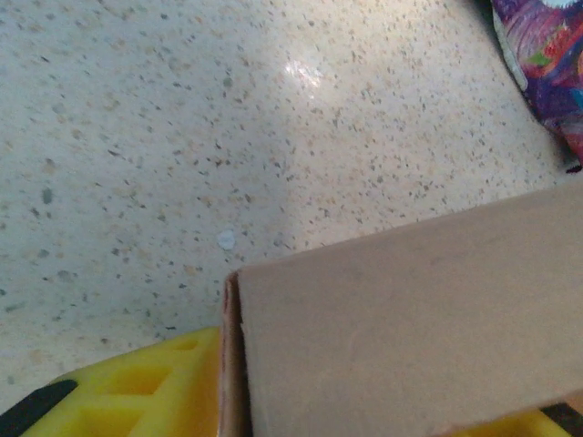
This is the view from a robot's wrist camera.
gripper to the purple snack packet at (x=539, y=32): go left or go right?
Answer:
Right.
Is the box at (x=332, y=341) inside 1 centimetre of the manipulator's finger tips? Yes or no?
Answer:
No.
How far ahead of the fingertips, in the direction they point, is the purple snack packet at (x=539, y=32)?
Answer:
Approximately 0.187 metres.
